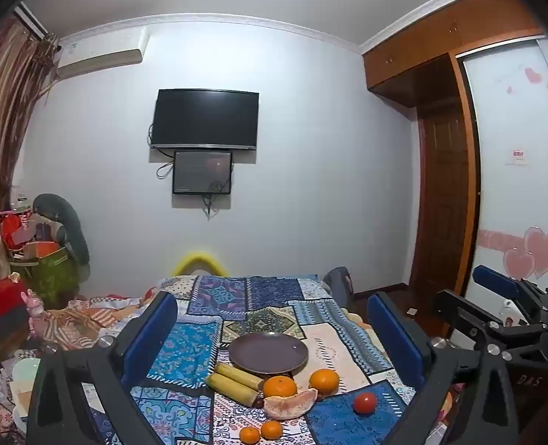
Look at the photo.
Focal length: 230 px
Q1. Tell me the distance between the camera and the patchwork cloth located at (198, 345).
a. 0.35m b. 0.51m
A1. b. 0.51m

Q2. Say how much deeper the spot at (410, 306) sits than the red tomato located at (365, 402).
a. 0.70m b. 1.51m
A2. b. 1.51m

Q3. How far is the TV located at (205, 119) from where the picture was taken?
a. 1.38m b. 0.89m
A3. a. 1.38m

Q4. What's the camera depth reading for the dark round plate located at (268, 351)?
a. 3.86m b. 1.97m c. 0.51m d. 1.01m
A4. c. 0.51m

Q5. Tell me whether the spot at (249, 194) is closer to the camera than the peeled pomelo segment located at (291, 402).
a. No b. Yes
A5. a. No

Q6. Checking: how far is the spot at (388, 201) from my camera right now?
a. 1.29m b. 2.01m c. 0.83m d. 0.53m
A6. b. 2.01m

